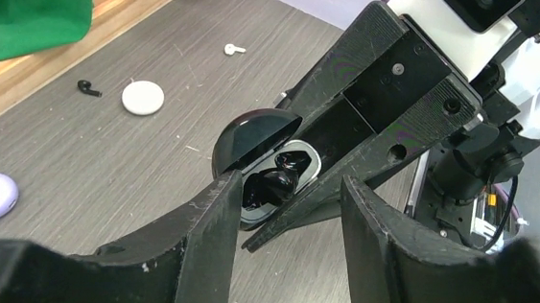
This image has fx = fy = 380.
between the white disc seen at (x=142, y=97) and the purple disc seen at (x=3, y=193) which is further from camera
white disc
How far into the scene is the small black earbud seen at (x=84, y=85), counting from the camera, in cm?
46.8
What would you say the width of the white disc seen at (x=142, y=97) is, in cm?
5.0
